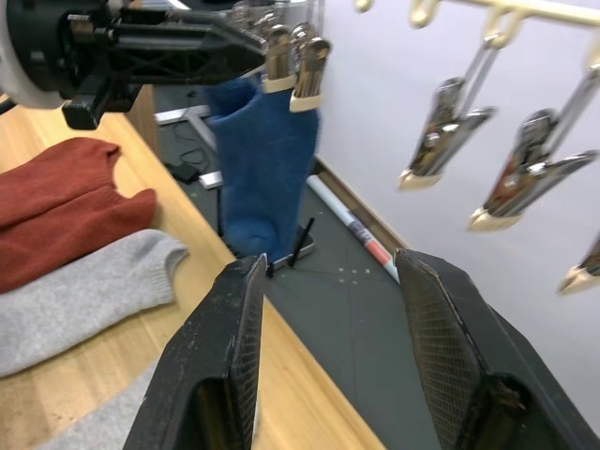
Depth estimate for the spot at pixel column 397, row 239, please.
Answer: Looks like 121.6 centimeters.
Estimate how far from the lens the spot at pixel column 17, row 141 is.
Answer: Close to 45.6 centimeters.
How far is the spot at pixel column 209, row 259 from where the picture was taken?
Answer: The depth is 36.7 centimeters.
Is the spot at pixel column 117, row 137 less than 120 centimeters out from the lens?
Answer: yes
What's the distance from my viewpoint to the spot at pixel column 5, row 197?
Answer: Close to 36.4 centimeters.
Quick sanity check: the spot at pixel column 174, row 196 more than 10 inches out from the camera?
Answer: yes
